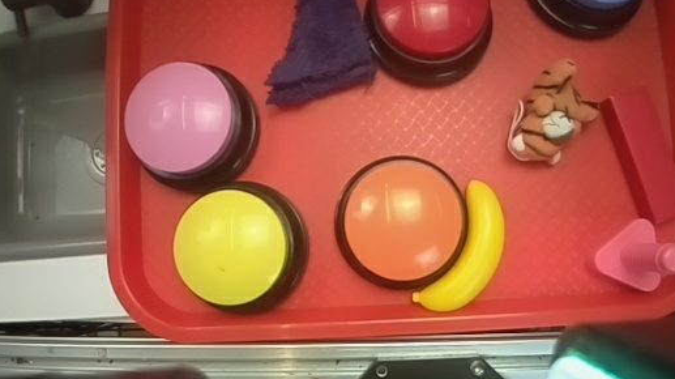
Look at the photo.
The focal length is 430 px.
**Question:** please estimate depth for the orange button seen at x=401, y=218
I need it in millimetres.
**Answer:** 263 millimetres

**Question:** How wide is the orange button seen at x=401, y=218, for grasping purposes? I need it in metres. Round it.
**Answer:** 0.08 metres

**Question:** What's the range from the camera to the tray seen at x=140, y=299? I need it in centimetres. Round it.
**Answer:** 29 centimetres

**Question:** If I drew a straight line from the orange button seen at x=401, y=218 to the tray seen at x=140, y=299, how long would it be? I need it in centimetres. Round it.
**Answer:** 19 centimetres

